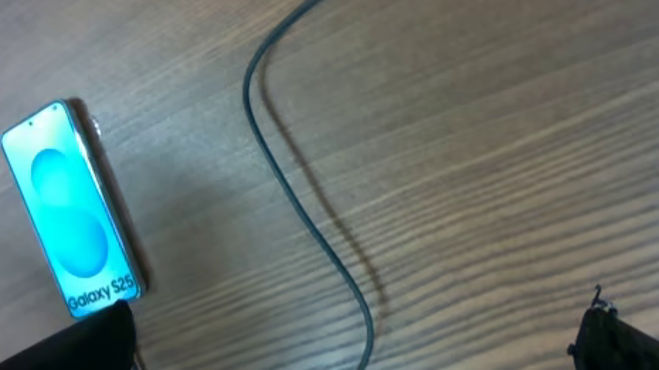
### Need the left-right offset of the phone @ (53, 158) wrt the fingertips. (Unit: cm)
For the phone @ (53, 158): 21.0 centimeters to the left.

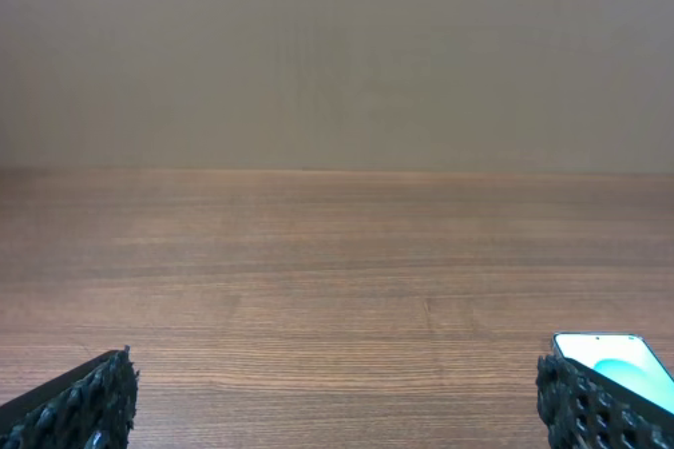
### Need the left-right offset of the phone @ (617, 354) wrt the fingertips. (Unit: cm)
For the phone @ (617, 354): 20.3 centimeters to the right.

